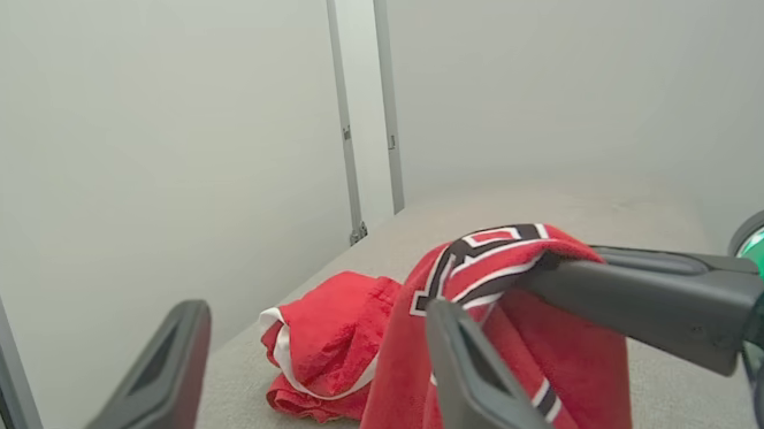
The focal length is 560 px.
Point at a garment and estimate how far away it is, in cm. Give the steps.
Pixel: (321, 330)
Endpoints: (296, 416), (338, 273)
Apparent size = sqrt((338 - 296)^2 + (416 - 273)^2) = 149 px
Physical size ≈ 11.9 cm
Distance from the camera = focal length * physical size / apparent size = 560 * 11.9 / 149 = 44.7 cm
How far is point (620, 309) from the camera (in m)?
0.16
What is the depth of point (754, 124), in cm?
98.3
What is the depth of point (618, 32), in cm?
102.8
